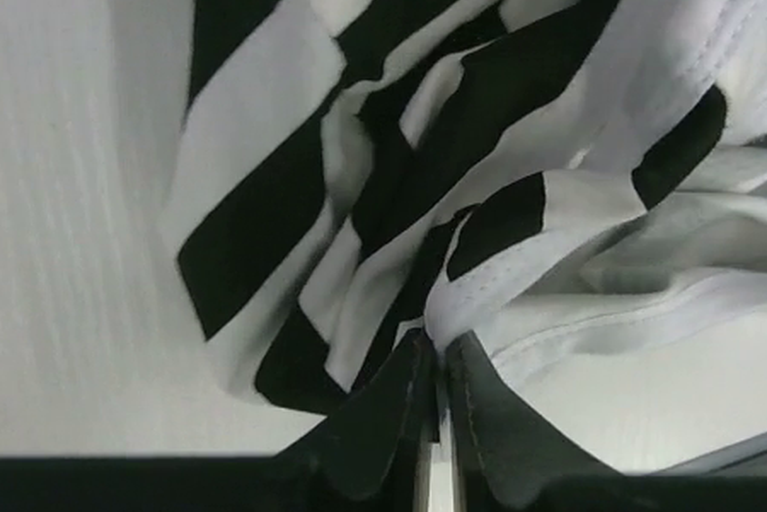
axial distance tip to the striped fabric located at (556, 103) - 0.8 inches
lateral correction for the striped fabric - Right
